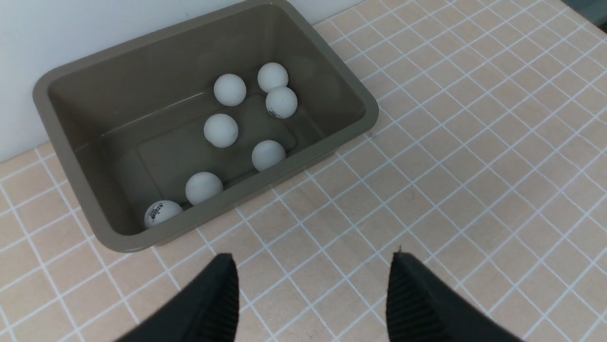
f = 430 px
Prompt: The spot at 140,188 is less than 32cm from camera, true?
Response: No.

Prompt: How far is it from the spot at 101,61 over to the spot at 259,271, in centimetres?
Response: 27.6cm.

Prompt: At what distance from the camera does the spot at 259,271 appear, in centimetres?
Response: 45.1cm.

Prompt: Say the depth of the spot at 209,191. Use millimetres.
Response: 454mm.

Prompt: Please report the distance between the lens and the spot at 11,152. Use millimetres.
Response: 491mm.

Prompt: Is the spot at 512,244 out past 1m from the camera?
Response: No.

